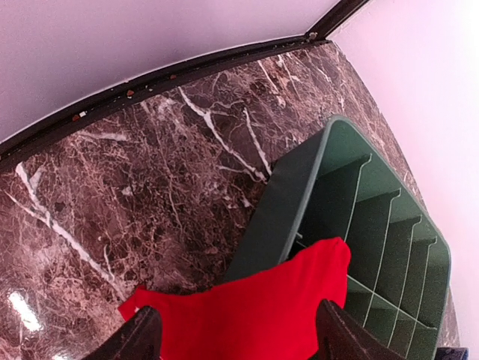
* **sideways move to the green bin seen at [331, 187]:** 3.7 inches right
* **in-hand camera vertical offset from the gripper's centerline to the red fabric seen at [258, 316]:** 1.1 inches down
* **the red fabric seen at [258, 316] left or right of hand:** right
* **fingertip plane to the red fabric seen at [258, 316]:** 0.8 inches
